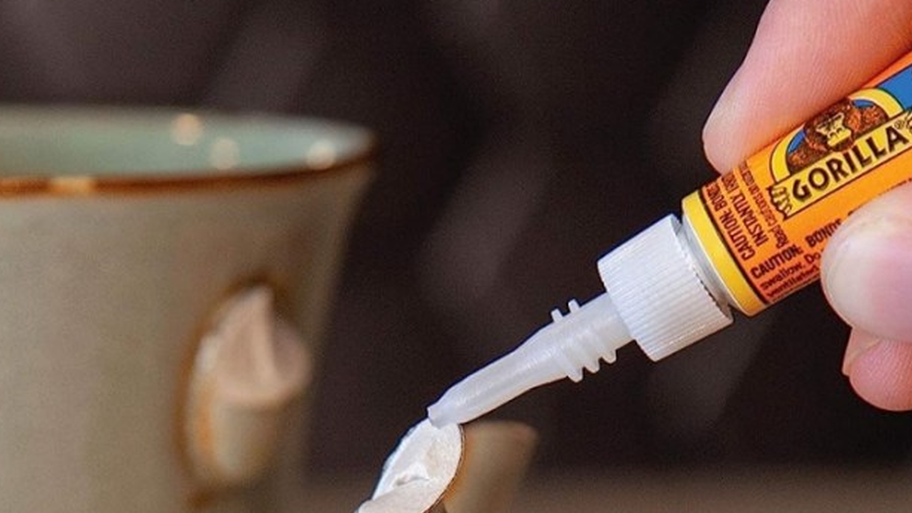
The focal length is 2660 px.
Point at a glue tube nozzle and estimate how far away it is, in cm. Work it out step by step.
Location: (539, 360)
Edges: (430, 420), (621, 318)
Apparent span = √((621 − 430)² + (420 − 318)²) = 217 px
True span ≈ 2.3 cm
Distance = focal length × true span / apparent span = 2660 × 2.3 / 217 = 28.2 cm
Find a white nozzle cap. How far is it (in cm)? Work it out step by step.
Location: (661, 290)
Edges: (634, 237), (691, 342)
Apparent span = √((691 − 634)² + (342 − 237)²) = 119 px
True span ≈ 1.3 cm
Distance = focal length × true span / apparent span = 2660 × 1.3 / 119 = 29.1 cm
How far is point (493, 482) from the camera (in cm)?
29.9
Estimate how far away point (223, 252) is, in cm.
29.4
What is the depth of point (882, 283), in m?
0.251
